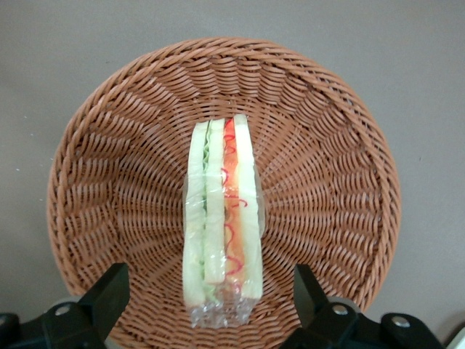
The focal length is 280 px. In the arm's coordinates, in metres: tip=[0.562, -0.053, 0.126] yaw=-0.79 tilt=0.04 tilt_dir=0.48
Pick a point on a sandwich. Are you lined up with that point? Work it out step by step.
Sandwich: at (220, 225)
Spot straight below the gripper: (213, 266)
Offset right in the picture ≈ 0.003 m
Offset up in the picture ≈ 0.019 m
Picture right, in the arm's axes = (cos(yaw), sin(yaw)) = (cos(-0.79), sin(-0.79)) = (0.704, -0.710)
Picture up, in the arm's axes = (-sin(yaw), cos(yaw)) = (0.710, 0.704)
Move = offset right · picture right + offset up · picture up = 0.003 · (0.704, -0.710) + 0.019 · (0.710, 0.704) = (0.016, 0.011) m
Target = tip + move = (0.562, -0.053) + (0.016, 0.011) = (0.578, -0.042) m
Length of the move = √(0.016² + 0.011²) = 0.019 m
Lined up (within 0.02 m)? 0.019 < 0.02, so yes
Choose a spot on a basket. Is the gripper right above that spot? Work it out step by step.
Basket: at (341, 166)
Spot straight below the gripper: (213, 266)
Offset right in the picture ≈ 0.113 m
Offset up in the picture ≈ 0.049 m
Picture right, in the arm's axes = (cos(yaw), sin(yaw)) = (cos(-0.79), sin(-0.79)) = (0.704, -0.710)
Picture up, in the arm's axes = (-sin(yaw), cos(yaw)) = (0.710, 0.704)
Move = offset right · picture right + offset up · picture up = 0.113 · (0.704, -0.710) + 0.049 · (0.710, 0.704) = (0.114, -0.046) m
Target = tip + move = (0.562, -0.053) + (0.114, -0.046) = (0.676, -0.099) m
Length of the move = √(0.114² + (-0.046)²) = 0.123 m
Lined up (within 0.02 m)? 0.123 ≥ 0.02, so no
